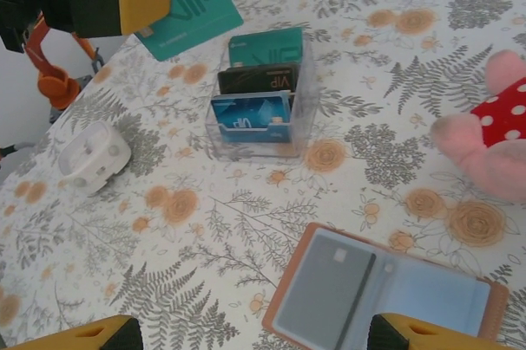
Prompt: Leaving out the nearer of the white round gadget and the red polka-dot outfit to the camera, is the red polka-dot outfit the one left?
Response: no

Prompt: To place a cup beside the white round gadget on the side away from the red polka-dot outfit, should it go left or right of the white round gadget in the image?
Response: left

Prompt: Relative to the red polka-dot outfit, which way, right or left in the camera view, is the gripper's sideways misalignment?
Response: left

Prompt: Judging sizes from this photo as if everything were the same distance away, would you underestimate or overestimate the size of the red polka-dot outfit relative to the white round gadget?
Response: overestimate

Prompt: If the white round gadget gets towed away from the middle of the image, which side goes first, left or right?
Response: left

